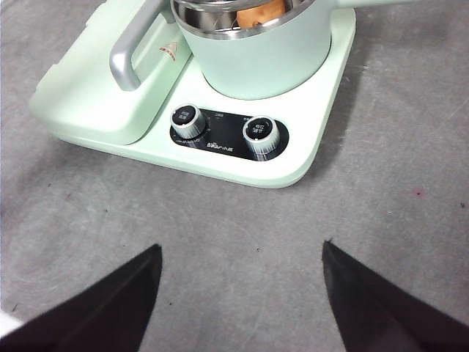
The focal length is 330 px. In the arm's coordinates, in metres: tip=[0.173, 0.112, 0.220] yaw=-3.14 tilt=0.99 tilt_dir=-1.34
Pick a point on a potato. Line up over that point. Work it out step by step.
Potato: at (256, 11)
Going straight down, the gripper lands at: (315, 333)
Error right in the picture ≈ -0.003 m
Error up in the picture ≈ 0.228 m
Picture right, in the arm's axes = (cos(yaw), sin(yaw)) = (cos(-3.14), sin(-3.14)) = (-1.000, -0.002)
Picture up, in the arm's axes = (-sin(yaw), cos(yaw)) = (0.002, -1.000)
Move = error right × picture right + error up × picture up = -0.003 × (-1.000, -0.002) + 0.228 × (0.002, -1.000) = (0.003, -0.228) m
Target = tip + move = (0.173, 0.112) + (0.003, -0.228) = (0.176, -0.116) m
Length of the move = √(0.003² + (-0.228)²) = 0.228 m
Lined up to begin with (within 0.02 m)? 0.228 ≥ 0.02, so no
